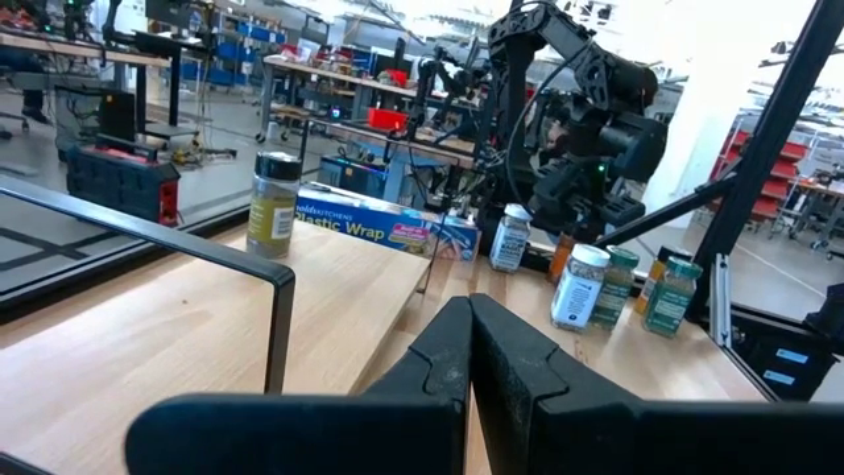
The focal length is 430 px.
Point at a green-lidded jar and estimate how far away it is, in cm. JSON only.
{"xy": [669, 301], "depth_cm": 60.4}
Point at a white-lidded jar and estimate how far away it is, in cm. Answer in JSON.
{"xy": [582, 281], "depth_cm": 53.2}
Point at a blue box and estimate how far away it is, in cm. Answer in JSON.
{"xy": [402, 228], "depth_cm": 68.0}
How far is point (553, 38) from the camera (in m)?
0.639
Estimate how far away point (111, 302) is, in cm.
32.1
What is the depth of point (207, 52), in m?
3.438
